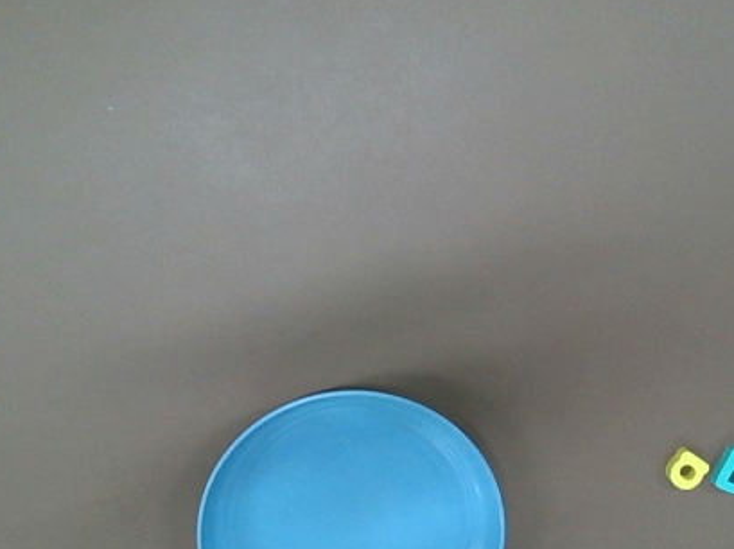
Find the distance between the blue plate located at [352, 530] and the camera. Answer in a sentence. The picture puts the blue plate located at [352, 530] at a depth of 454 mm.
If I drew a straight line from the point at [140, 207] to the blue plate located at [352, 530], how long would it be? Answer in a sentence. Between the point at [140, 207] and the blue plate located at [352, 530], the distance is 249 mm.
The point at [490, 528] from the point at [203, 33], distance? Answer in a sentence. Going straight from the point at [490, 528] to the point at [203, 33] covers 354 mm.
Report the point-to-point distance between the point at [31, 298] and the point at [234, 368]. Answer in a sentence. As the crow flies, the point at [31, 298] to the point at [234, 368] is 131 mm.
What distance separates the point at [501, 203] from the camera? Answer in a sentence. From where the picture was taken, the point at [501, 203] is about 442 mm away.
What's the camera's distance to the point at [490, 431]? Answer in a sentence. The distance between the lens and the point at [490, 431] is 456 mm.
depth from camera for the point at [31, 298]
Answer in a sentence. The range from the camera to the point at [31, 298] is 434 mm.
